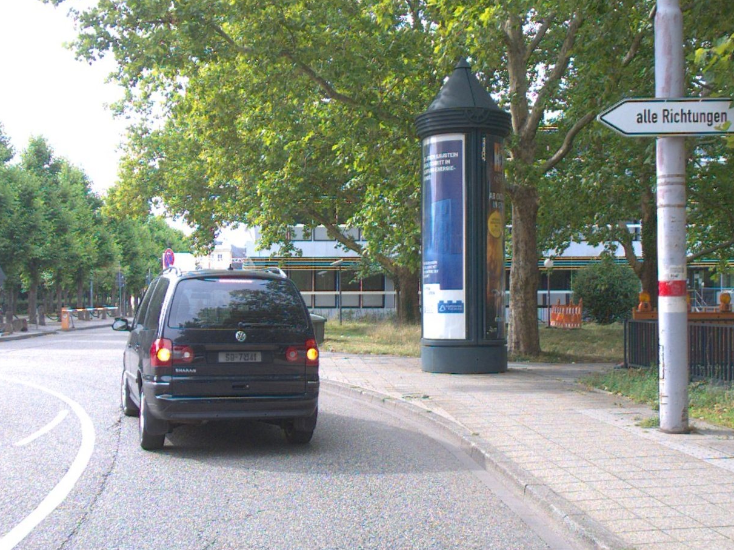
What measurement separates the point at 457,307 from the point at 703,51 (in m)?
5.78

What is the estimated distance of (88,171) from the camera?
6969 centimetres

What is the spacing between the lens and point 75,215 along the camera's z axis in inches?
2230

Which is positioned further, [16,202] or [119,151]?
[16,202]

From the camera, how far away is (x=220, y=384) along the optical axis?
8882 millimetres

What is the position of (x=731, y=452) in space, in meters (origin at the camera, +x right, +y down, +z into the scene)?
(3.13, 1.45, 8.51)

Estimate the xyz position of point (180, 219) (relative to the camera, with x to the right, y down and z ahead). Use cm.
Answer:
(-851, -241, 4446)

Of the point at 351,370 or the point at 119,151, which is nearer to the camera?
the point at 351,370

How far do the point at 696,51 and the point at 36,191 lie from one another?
4131 centimetres

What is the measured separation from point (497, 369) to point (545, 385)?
2.61 meters

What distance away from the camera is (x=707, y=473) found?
7.63 meters

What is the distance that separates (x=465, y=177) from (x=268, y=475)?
381 inches

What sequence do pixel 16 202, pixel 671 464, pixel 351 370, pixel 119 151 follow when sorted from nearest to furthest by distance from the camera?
pixel 671 464, pixel 351 370, pixel 119 151, pixel 16 202

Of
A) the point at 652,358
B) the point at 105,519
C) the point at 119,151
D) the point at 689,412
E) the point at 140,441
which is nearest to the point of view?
the point at 105,519

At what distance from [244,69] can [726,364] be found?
10.6 meters

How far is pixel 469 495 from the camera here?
747 centimetres

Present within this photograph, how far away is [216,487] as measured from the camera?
7.74 meters

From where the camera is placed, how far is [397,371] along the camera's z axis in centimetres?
1745

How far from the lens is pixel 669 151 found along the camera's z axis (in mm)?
14433

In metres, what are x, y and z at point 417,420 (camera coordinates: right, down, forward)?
(0.61, 1.70, 11.95)

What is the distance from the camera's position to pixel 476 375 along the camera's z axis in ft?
53.7

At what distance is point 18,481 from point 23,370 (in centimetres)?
1282

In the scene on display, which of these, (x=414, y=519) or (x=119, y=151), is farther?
(x=119, y=151)
